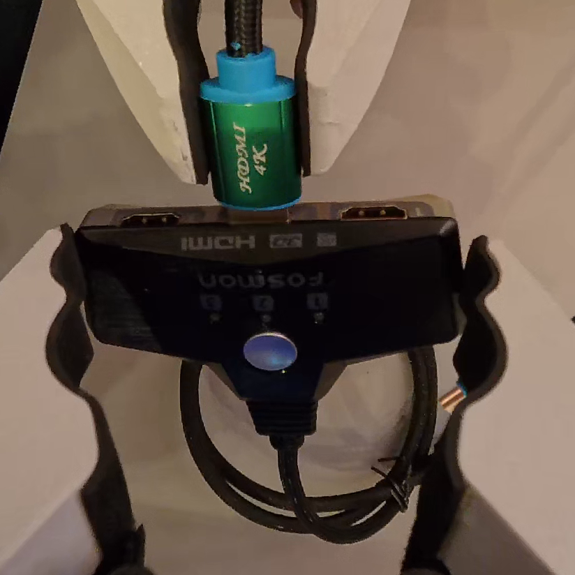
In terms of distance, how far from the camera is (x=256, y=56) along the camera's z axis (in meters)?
0.105

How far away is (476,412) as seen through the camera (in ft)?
0.268

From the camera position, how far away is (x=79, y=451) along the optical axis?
74 millimetres

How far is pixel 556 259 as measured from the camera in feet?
1.001

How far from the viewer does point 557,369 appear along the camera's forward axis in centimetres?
9.0

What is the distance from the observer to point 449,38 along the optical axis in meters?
0.319

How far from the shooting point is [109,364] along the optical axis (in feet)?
0.940

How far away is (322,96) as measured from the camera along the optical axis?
107 mm

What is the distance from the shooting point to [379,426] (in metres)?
0.289
